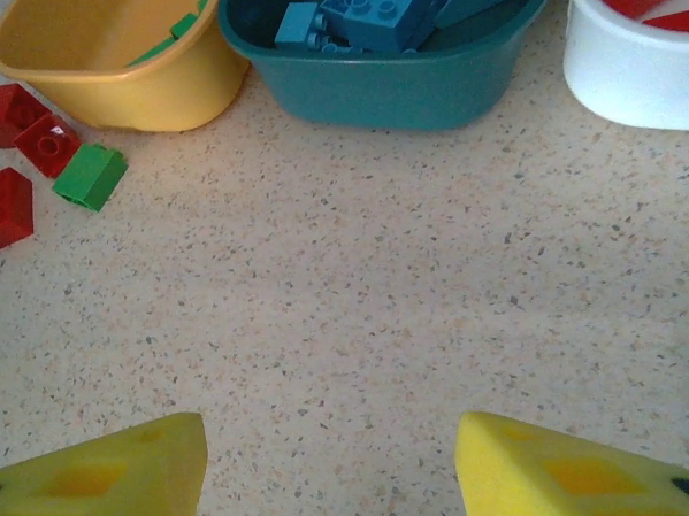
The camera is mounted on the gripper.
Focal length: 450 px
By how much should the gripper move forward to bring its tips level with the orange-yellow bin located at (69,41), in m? 0.300 metres ahead.
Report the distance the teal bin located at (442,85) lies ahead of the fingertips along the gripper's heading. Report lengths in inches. Close to 6.2 inches.
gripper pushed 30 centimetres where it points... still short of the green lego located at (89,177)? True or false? false
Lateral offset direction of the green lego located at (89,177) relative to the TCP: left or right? Looks like left.
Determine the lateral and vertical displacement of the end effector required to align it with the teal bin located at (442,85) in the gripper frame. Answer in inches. To line the gripper up with the teal bin located at (442,85) in its own frame, it should move 2.1 inches to the right and 2.2 inches up.
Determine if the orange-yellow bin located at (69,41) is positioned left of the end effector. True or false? true
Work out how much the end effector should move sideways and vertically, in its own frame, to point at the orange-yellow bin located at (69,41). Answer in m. Shift 0.190 metres to the left and 0.076 metres up.
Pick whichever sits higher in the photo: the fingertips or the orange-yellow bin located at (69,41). The orange-yellow bin located at (69,41) is higher in the photo.
